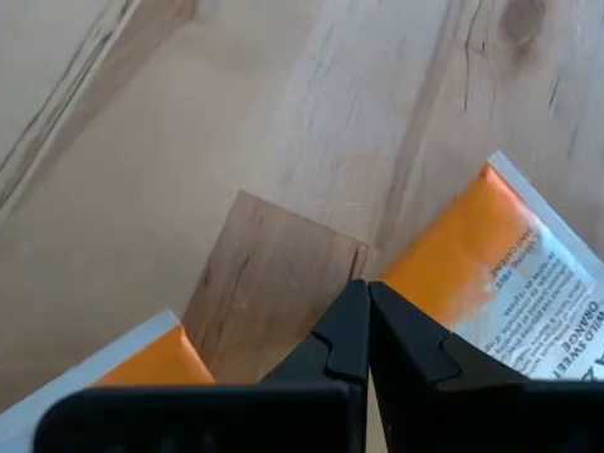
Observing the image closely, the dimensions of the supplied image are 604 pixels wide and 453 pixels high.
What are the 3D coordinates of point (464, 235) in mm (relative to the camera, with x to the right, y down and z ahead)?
(48, 3, 117)

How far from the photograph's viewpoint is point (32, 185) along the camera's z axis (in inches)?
3.21

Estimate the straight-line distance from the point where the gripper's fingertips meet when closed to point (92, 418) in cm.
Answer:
8.1

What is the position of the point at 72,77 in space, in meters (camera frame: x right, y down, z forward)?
(-0.046, -0.030, 0.086)

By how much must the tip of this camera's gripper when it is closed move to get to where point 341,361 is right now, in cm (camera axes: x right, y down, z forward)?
(-1.3, 0.2, -4.5)

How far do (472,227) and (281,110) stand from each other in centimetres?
6.5

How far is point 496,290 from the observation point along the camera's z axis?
4.39 inches

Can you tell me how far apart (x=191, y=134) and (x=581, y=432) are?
0.083m

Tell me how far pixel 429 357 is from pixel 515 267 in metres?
0.065

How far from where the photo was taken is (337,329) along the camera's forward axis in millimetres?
75

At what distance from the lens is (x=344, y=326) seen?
0.251ft

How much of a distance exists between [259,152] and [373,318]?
44mm

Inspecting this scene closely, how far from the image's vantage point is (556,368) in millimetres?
110

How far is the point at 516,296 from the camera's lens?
0.111 meters

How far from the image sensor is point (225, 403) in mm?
35

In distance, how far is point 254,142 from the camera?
93 millimetres

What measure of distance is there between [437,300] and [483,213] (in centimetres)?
2.9

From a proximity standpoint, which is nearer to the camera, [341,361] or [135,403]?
[135,403]

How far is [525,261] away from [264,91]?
86 millimetres

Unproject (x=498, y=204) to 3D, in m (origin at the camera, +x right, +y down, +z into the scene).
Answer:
(0.058, -0.007, 0.116)

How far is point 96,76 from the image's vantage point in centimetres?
8.7

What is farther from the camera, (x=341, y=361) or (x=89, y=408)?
(x=341, y=361)
